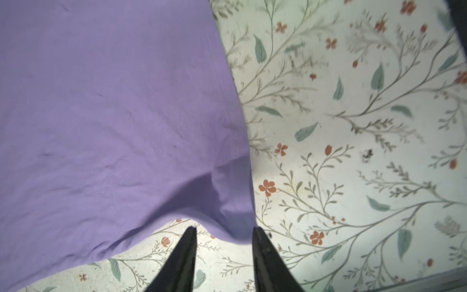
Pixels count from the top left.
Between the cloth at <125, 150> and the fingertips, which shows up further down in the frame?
the fingertips

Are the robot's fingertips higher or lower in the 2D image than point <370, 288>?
higher

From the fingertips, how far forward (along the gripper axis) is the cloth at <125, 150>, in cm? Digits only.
12.7

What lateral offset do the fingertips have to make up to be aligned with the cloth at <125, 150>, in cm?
left: 12.7

